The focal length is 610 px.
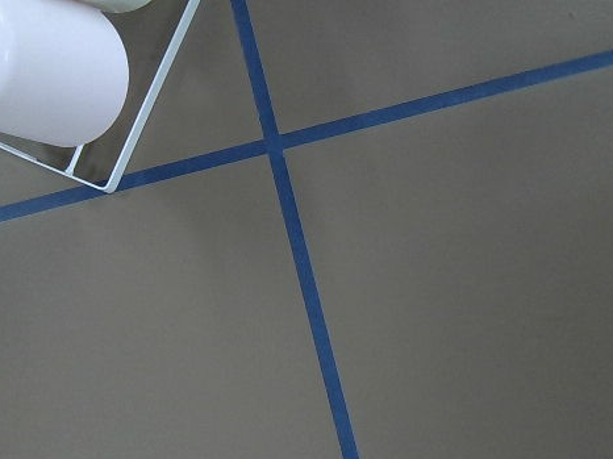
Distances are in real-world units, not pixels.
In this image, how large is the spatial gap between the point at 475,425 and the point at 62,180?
0.310m

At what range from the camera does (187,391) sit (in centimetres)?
38.8

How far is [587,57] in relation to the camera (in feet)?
1.326

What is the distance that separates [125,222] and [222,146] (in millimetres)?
81

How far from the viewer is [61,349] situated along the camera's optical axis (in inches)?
15.41

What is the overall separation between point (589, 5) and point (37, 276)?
15.69 inches

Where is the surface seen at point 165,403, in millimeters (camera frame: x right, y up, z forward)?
(-91, -112, 387)

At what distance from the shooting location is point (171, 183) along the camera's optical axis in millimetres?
401

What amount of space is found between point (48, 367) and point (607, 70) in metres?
0.408

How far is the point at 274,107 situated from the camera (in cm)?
40.5

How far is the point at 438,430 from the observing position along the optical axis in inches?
15.09

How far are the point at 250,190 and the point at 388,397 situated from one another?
0.160m

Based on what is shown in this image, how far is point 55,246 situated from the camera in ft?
1.305

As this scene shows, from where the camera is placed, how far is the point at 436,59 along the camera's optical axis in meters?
0.406

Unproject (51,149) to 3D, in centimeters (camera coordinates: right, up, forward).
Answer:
(-16.8, 5.3, 40.1)

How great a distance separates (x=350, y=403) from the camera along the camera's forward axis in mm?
386

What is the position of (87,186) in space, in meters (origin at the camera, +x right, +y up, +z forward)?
(-0.144, 0.029, 0.401)

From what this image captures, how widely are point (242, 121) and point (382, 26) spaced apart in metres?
0.109
